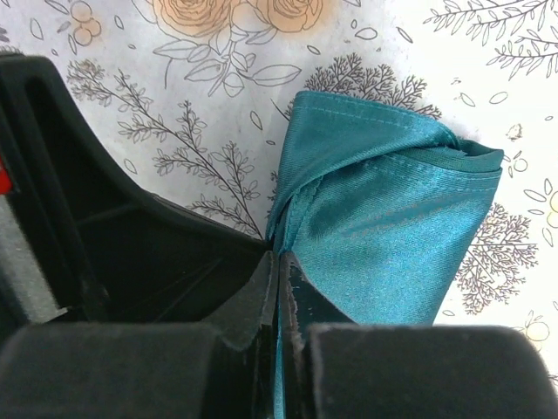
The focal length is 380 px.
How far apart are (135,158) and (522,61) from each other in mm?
168

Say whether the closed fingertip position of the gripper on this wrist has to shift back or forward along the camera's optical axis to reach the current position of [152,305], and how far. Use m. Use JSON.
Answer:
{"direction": "back", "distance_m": 0.031}

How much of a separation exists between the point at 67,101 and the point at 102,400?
0.069 meters

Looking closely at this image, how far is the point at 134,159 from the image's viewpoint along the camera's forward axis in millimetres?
173

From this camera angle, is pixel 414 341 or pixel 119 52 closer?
pixel 414 341

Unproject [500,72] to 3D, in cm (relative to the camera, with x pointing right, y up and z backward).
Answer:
(8.9, 5.5, -15.0)

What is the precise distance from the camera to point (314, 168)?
14.3 cm

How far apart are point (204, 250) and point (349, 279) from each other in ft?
0.211

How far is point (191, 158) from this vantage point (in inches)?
6.70

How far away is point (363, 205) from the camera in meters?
0.149

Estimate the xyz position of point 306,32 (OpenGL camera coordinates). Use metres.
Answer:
(0.011, 0.072, -0.155)

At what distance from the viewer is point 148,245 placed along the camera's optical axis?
11.1cm

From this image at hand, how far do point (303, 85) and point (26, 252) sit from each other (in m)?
0.121

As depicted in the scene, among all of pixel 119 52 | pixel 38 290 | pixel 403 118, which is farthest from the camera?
pixel 119 52

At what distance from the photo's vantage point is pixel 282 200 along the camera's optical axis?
0.496ft

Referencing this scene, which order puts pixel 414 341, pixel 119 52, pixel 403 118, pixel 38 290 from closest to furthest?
pixel 414 341
pixel 38 290
pixel 403 118
pixel 119 52

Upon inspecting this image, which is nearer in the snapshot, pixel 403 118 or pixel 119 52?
pixel 403 118

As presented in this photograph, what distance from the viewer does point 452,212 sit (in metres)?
0.146

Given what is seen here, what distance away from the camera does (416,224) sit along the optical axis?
148mm

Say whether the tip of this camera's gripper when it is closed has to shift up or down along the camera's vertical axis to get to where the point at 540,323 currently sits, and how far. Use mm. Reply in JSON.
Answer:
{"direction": "down", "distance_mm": 32}

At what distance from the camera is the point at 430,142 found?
14.3 centimetres

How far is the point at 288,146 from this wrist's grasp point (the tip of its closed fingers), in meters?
0.047

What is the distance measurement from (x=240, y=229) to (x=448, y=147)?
0.095 metres

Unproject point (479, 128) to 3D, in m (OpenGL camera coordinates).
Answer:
(0.083, 0.033, -0.155)

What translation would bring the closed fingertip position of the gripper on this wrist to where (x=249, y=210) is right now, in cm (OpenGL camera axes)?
(-1.4, 1.9, -2.3)

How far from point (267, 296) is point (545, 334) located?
14.8 cm

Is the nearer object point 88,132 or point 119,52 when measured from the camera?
point 88,132
